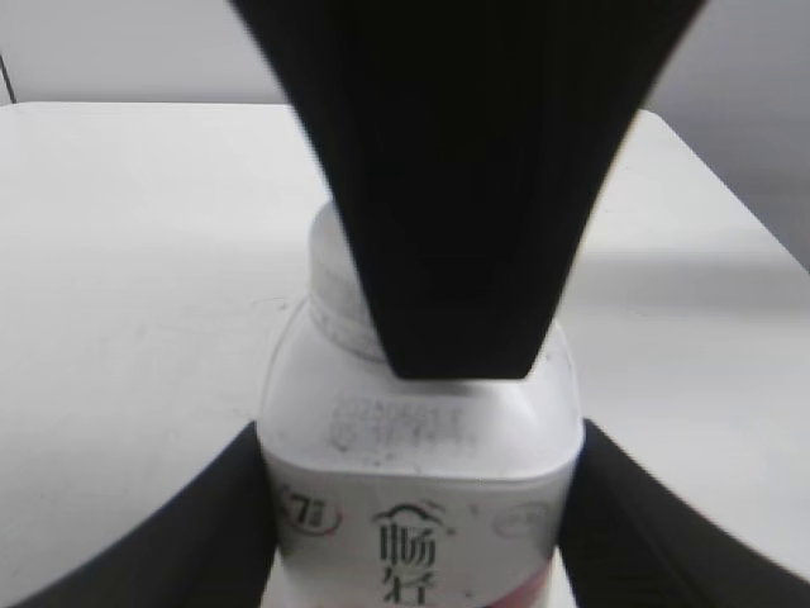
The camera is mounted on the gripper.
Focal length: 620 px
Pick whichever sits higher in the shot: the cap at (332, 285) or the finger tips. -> the cap at (332, 285)
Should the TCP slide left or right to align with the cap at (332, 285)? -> left
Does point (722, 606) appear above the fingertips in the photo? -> no
